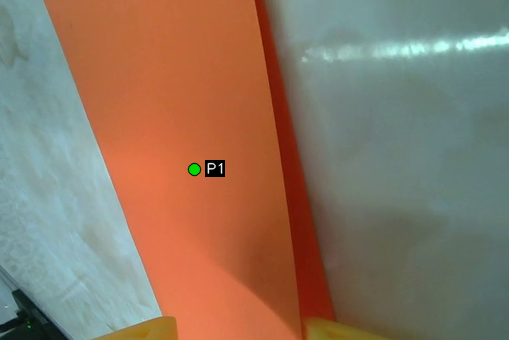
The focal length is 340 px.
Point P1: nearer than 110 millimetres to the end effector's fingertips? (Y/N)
Y
